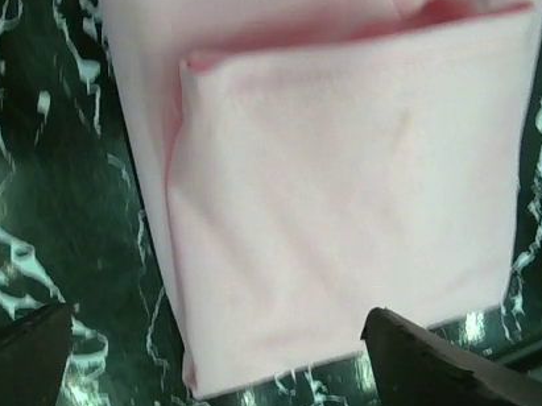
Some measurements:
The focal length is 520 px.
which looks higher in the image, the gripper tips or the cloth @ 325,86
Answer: the cloth @ 325,86
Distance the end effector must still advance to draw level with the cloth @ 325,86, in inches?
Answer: 4
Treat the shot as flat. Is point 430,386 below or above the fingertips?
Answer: below
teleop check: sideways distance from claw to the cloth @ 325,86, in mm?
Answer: right: 39
